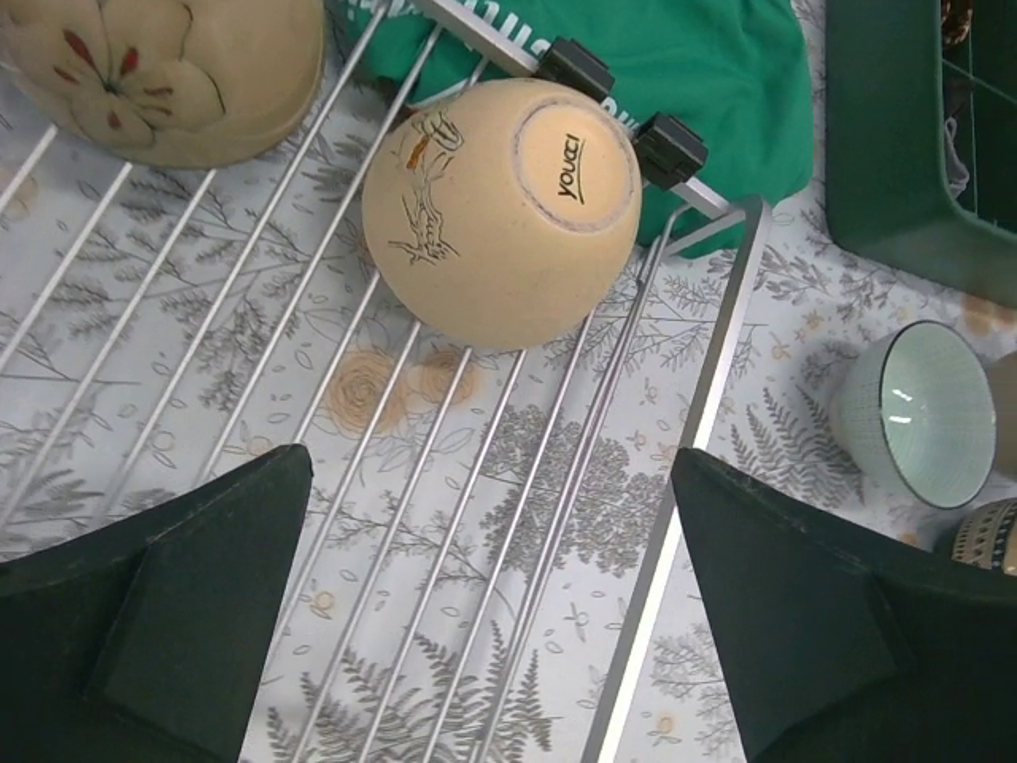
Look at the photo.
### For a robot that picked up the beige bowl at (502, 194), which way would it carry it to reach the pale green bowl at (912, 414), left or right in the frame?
right

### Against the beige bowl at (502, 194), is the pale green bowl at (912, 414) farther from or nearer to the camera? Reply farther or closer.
farther

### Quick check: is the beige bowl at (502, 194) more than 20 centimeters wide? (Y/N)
N.

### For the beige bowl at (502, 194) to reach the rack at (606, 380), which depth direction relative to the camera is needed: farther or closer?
farther

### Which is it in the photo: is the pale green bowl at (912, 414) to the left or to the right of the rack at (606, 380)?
right

